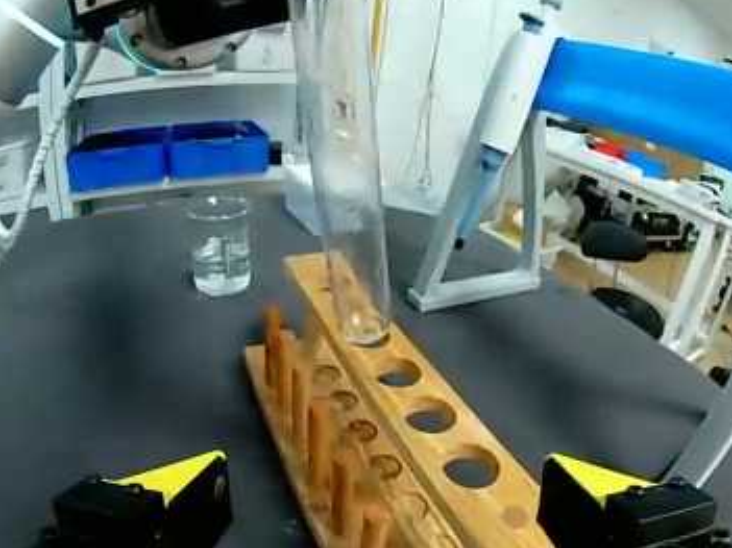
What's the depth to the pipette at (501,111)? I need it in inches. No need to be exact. 12 inches
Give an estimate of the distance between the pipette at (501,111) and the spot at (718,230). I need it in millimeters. 1602 millimeters
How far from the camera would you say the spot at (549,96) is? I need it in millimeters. 307 millimeters
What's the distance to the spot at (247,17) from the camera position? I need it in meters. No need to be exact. 0.16 meters
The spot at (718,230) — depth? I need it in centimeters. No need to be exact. 130 centimeters
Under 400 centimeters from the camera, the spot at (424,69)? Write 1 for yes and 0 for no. 1
